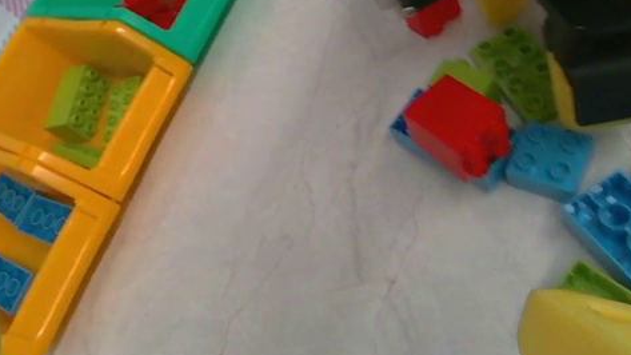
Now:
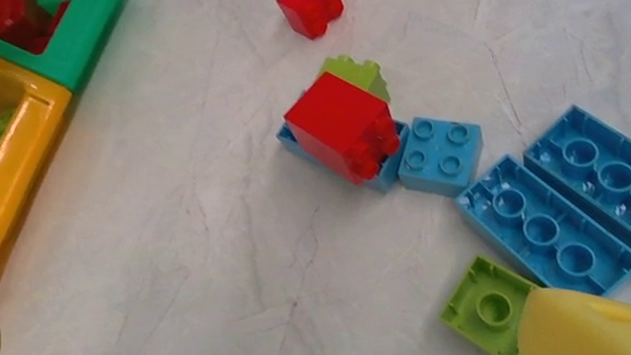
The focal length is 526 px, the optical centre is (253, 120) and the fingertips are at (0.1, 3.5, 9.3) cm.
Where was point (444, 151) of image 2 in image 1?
[555, 157]
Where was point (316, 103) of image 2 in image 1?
[435, 102]
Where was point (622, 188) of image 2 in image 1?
out of view
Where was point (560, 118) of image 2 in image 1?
out of view
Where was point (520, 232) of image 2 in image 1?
[624, 244]
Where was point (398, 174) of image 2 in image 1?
[505, 173]
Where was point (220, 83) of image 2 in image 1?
[332, 71]
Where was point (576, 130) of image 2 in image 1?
out of view
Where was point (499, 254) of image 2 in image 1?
[600, 261]
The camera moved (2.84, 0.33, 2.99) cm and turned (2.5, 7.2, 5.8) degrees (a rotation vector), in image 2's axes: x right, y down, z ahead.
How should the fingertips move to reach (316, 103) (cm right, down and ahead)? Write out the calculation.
In image 1: (435, 102)
Lens distortion: small
Corrected for the turn = (435, 102) rotated by (-2.5, -7.2, -5.8) degrees = (362, 111)
Shift in x = 362 - 316 = 46 px
Pixels from centre = 362 - 253 = 109 px
Depth = (focal length × move right - pixels from centre × move ahead) / shift = (526 × 2.84 - 109 × 2.99) / 46 = (1493.84 - 325.91) / 46 = 1167.93 / 46 = 25.4 cm
Right of the camera = (x - centre x) × depth / focal length = (316 - 253) × 25.4 / 526 = 3.0 cm
Down from the camera = (y - centre y) × depth / focal length = (103 - 120) × 25.4 / 526 = -0.8 cm
From the fingertips = (right, down, depth) - fingertips = (3.0, -0.8, 25.4) - (0.1, 3.5, 9.3) = (2.9, -4.3, 16.1) cm
If I closed now, would that point be between the fingertips? no
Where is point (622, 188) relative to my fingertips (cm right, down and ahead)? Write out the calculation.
In image 1: out of view, so can't triangulate
Depth ≈ 20.7 cm
Right of the camera ≈ 14.7 cm
Down from the camera ≈ 2.7 cm
From the fingertips = (right, down, depth) - fingertips = (14.7, 2.7, 20.7) - (0.1, 3.5, 9.3) = (14.6, -0.8, 11.4) cm
If I closed now, would that point be between the fingertips? no
